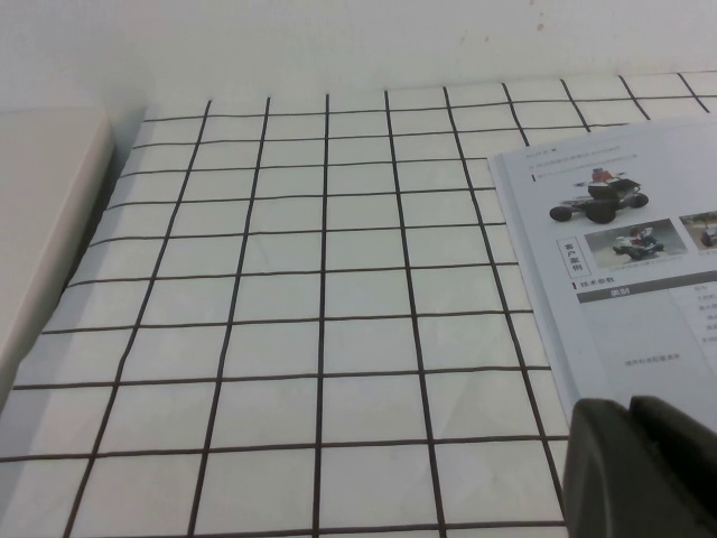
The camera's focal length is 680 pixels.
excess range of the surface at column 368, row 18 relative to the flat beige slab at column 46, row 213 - 7.8 cm.
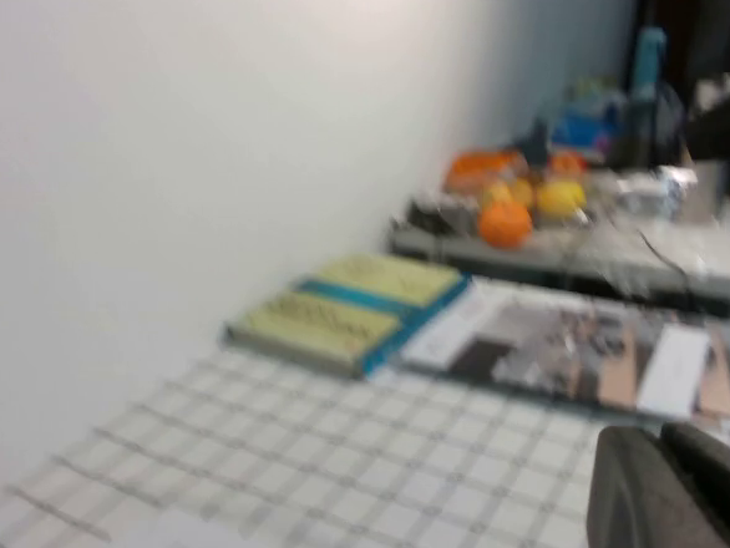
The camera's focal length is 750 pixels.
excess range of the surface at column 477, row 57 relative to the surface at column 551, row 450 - 70.6 cm.
